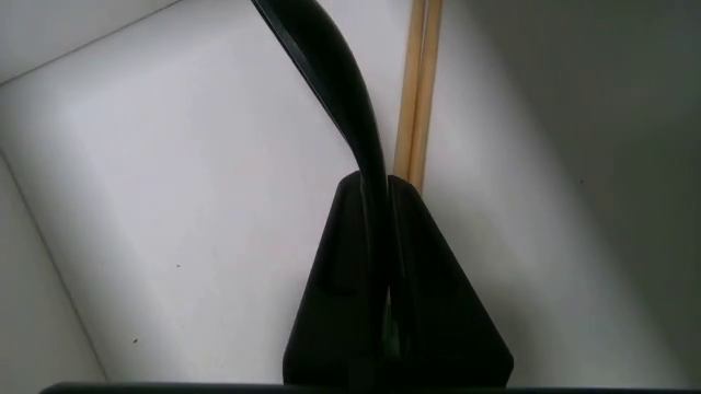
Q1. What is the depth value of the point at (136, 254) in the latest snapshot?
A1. 16.5 cm

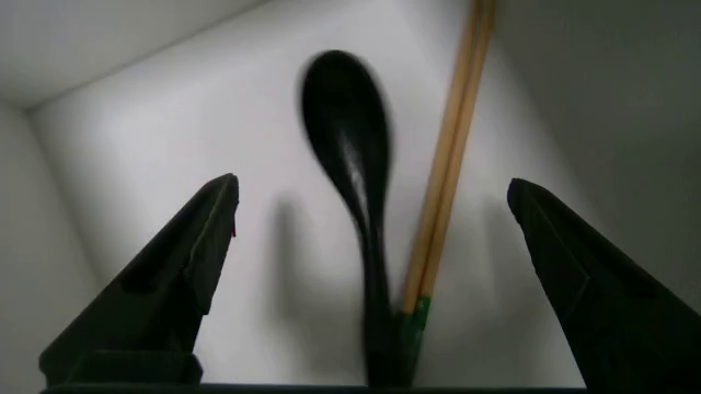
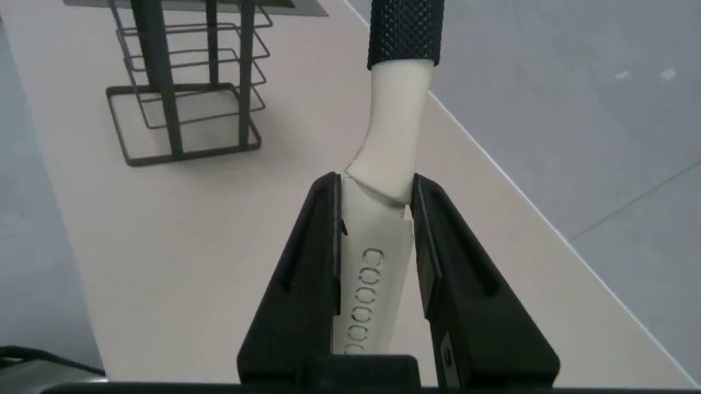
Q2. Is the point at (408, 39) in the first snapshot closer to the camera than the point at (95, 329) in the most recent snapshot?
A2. yes

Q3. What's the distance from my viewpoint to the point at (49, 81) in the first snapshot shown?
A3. 16.9 cm

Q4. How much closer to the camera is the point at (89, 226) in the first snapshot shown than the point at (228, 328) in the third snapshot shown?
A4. 17.7 cm

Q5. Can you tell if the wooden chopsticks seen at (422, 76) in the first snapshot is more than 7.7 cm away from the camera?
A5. yes

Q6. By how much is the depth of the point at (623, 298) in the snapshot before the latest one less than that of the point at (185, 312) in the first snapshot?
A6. 8.8 cm

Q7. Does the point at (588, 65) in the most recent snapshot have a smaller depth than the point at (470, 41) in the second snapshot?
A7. no

